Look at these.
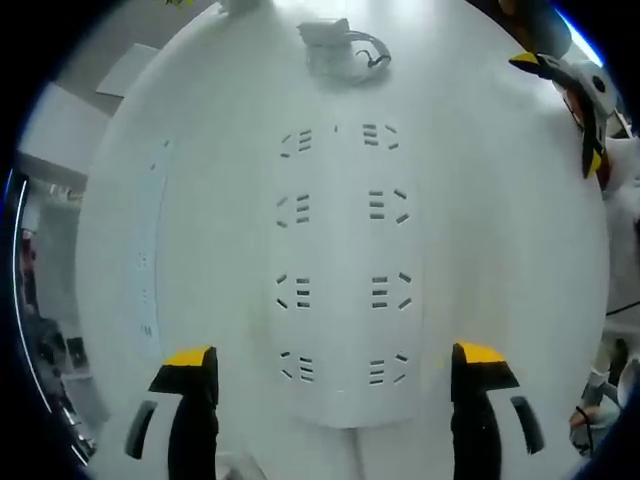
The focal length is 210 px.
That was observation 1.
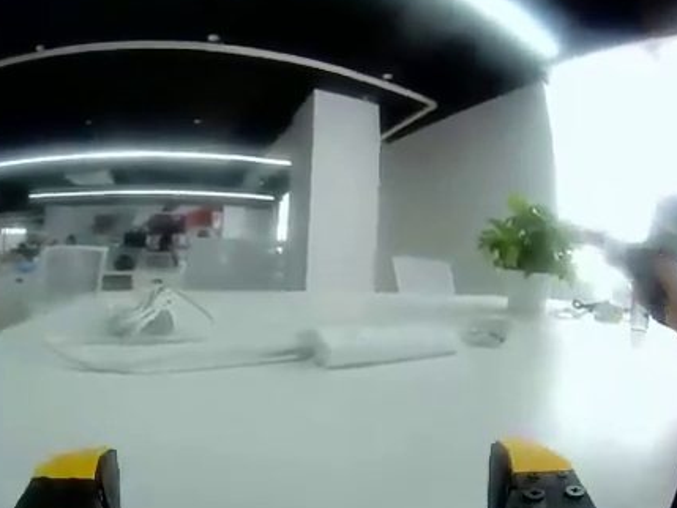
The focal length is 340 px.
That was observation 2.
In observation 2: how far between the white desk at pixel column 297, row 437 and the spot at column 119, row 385 0.172m
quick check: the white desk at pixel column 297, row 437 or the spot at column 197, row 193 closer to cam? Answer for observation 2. The white desk at pixel column 297, row 437
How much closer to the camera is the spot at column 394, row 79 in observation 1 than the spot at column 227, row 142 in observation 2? 3.683m
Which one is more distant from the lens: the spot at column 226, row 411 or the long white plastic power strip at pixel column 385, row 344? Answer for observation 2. The long white plastic power strip at pixel column 385, row 344
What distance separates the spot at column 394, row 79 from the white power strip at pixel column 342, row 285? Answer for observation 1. 0.192m
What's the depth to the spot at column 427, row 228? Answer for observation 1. 0.133m
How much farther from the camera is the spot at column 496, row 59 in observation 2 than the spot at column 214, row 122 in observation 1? 1.865m
